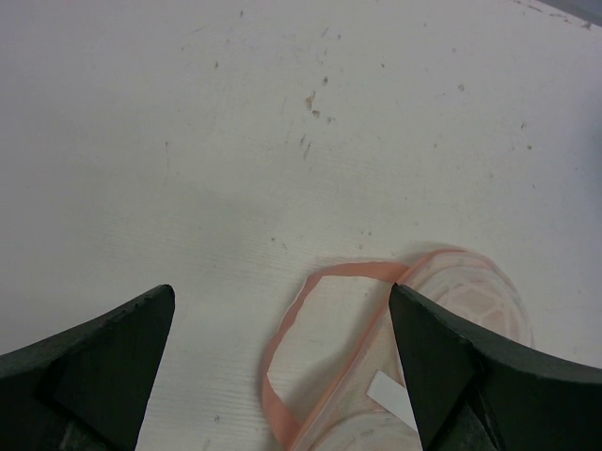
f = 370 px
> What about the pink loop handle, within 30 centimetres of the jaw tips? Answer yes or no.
Yes
